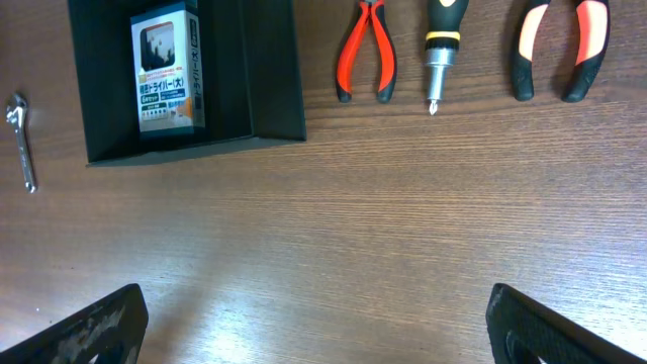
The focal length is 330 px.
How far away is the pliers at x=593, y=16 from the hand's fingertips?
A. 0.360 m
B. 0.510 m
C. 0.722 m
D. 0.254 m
D
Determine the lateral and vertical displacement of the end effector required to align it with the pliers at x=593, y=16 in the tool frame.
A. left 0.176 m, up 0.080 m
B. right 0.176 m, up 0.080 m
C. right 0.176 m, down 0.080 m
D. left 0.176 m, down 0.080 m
B
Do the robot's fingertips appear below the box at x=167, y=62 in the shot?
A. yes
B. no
A
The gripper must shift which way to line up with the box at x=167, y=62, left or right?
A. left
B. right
A
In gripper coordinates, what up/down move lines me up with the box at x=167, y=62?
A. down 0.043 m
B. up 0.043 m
B
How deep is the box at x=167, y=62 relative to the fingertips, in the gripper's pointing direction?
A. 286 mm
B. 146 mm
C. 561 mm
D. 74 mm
A
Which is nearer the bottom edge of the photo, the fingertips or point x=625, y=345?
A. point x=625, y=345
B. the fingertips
A
